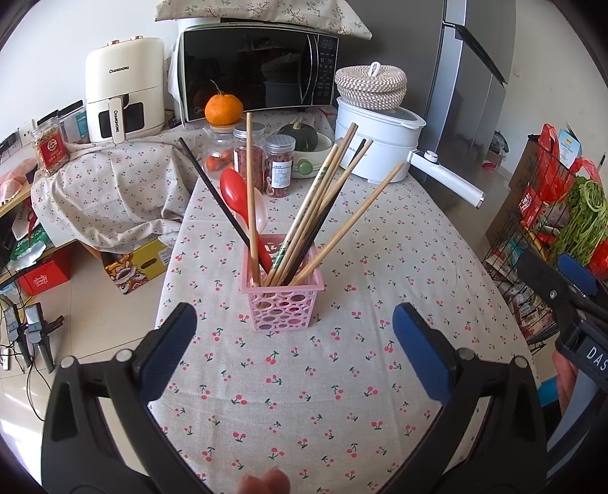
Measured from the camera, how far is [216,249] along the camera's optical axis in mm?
363

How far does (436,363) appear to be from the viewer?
0.064 metres

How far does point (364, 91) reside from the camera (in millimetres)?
394

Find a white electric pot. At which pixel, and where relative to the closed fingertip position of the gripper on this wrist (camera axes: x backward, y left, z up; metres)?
(380, 141), offset (-0.332, -0.193, 0.252)

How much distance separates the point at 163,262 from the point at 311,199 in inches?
24.36

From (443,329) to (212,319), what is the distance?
33.1 centimetres

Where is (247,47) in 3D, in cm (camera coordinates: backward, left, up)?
(-42.1, 11.4, 46.9)

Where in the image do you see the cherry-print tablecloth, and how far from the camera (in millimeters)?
[342,380], 232 millimeters

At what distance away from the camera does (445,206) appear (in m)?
0.986

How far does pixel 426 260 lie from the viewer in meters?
0.380

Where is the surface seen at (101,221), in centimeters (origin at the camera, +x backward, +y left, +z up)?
(-47.6, 52.2, 4.8)

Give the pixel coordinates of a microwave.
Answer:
(258,72)

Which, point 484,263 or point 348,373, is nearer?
point 348,373

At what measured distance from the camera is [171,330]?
3.20 inches

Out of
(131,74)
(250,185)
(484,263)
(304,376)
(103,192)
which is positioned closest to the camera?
(250,185)

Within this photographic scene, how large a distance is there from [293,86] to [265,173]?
1.095ft

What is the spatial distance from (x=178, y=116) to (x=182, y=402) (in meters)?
0.678

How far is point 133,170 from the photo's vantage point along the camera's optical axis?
1.524 feet

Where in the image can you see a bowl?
(322,154)

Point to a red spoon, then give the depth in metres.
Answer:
[238,198], 0.216 metres

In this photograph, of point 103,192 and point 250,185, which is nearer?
point 250,185

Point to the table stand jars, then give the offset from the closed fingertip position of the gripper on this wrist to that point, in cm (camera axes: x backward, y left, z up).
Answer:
(279,167), offset (-29.6, 2.6, 16.9)

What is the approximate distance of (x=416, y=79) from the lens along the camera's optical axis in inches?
20.30
